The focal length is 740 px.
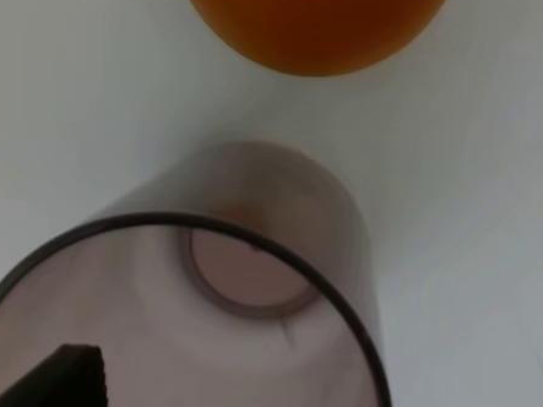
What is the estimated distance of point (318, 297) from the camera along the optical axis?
0.245 metres

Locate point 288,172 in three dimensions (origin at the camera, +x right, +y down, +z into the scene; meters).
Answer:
(0.005, -0.010, 0.234)

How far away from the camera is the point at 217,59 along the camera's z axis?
22.8 centimetres

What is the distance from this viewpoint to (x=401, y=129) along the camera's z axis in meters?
0.226

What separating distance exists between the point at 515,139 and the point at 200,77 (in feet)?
0.320

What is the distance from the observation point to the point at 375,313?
23.8cm

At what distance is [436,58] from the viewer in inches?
8.60

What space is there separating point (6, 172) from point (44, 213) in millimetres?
18

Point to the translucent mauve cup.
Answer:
(193,356)

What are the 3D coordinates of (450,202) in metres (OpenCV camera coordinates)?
(0.056, 0.000, 0.231)

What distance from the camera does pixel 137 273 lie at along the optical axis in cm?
23.8

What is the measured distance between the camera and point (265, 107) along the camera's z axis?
0.230 m

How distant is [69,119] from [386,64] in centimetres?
10.2

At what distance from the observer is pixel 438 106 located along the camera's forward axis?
22.2 centimetres

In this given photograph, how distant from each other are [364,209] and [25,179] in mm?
111
